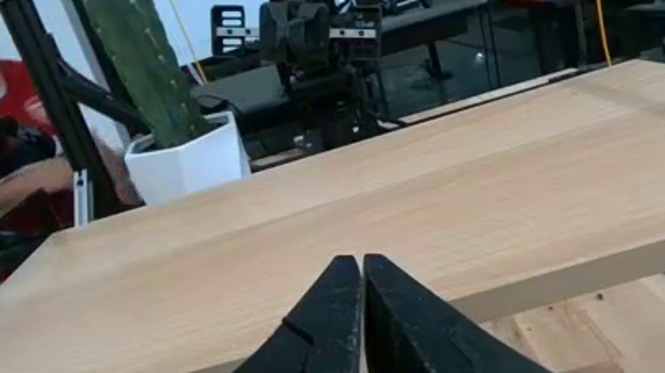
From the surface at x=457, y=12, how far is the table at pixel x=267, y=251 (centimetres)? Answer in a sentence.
In the real scene, the surface at x=457, y=12 and the table at pixel x=267, y=251 are separated by 94.6 centimeters, point to point.

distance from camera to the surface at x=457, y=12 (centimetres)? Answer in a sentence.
The distance between the lens and the surface at x=457, y=12 is 106.3 centimeters.

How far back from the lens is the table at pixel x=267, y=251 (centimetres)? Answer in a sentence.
The camera sees the table at pixel x=267, y=251 at a depth of 24.0 centimeters.

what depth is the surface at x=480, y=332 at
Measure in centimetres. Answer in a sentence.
The surface at x=480, y=332 lies at roughly 7.3 centimeters from the camera.

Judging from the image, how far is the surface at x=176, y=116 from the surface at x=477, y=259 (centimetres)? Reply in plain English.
Straight-line distance, the surface at x=176, y=116 to the surface at x=477, y=259: 47.9 centimeters.

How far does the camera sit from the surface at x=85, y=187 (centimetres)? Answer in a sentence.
In camera coordinates, the surface at x=85, y=187 has a depth of 75.3 centimeters.

